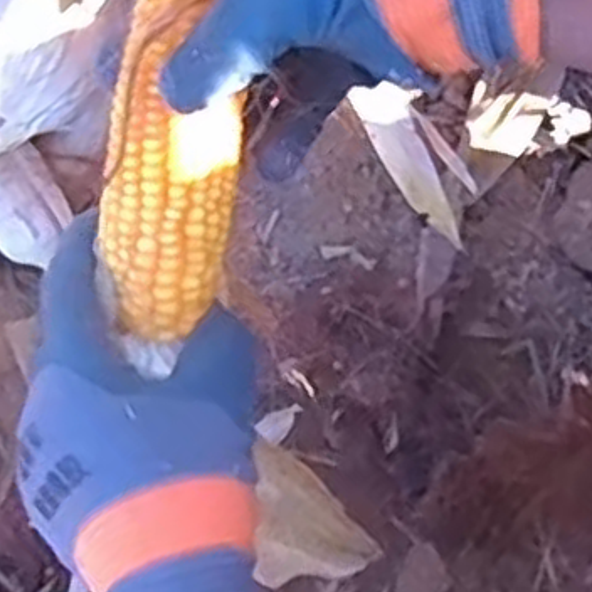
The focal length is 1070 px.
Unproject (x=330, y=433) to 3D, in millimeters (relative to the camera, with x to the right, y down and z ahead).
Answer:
(25, 93, 768)

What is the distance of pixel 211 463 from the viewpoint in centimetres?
36.7

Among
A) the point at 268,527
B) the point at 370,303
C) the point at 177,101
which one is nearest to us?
the point at 177,101

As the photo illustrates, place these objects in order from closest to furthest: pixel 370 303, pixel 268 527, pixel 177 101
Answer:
pixel 177 101 → pixel 268 527 → pixel 370 303

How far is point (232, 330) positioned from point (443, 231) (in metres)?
0.361

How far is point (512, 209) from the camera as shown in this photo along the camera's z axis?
76.8 centimetres

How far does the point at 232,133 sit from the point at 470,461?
423mm

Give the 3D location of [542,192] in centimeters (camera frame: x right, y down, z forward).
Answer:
(18.2, -7.6, 78.0)

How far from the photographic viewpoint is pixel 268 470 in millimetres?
490

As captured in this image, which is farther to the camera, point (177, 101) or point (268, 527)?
point (268, 527)

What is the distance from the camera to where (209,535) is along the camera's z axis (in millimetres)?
361

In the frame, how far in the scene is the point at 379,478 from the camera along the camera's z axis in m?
0.768

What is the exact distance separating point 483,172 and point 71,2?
0.321 m

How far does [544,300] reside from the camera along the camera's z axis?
77.2cm

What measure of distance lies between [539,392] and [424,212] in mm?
153

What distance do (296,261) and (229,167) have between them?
0.429 metres

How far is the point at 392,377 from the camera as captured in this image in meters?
0.736

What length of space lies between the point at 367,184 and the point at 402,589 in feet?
0.920

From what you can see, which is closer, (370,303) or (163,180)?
(163,180)

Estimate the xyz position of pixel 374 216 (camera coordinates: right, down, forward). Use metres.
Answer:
(0.058, -0.060, 0.790)

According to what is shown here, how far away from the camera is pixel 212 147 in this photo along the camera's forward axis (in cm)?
36.8

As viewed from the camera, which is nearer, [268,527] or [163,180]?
[163,180]

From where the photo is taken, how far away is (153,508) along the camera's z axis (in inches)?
14.13
